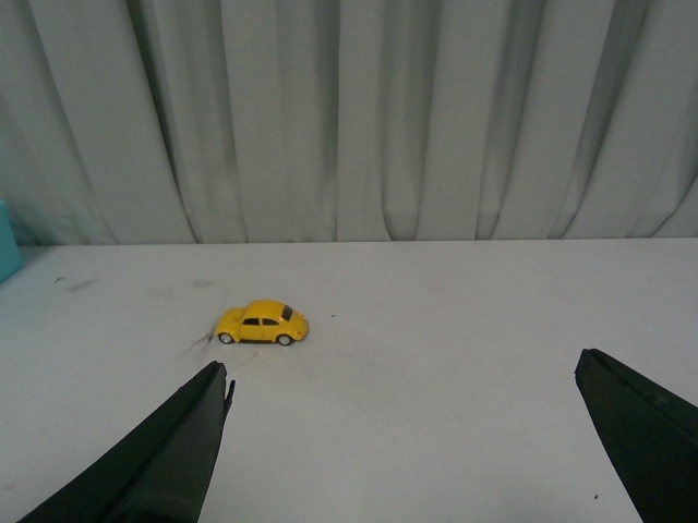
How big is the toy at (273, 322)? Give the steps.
Actual size ≈ 9.8 cm
Endpoints: (220, 320), (307, 324)
Size in the image = √((307 − 220)² + (324 − 320)²) = 87 px
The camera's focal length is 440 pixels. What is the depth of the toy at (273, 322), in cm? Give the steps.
Distance = focal length × actual size / size in the image = 440 × 9.8 / 87 = 49.6 cm
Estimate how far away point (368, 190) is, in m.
0.614
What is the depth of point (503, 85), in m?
0.554
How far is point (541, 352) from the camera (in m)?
0.483
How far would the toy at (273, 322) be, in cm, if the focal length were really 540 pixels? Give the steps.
Distance = focal length × actual size / size in the image = 540 × 9.8 / 87 = 60.8 cm
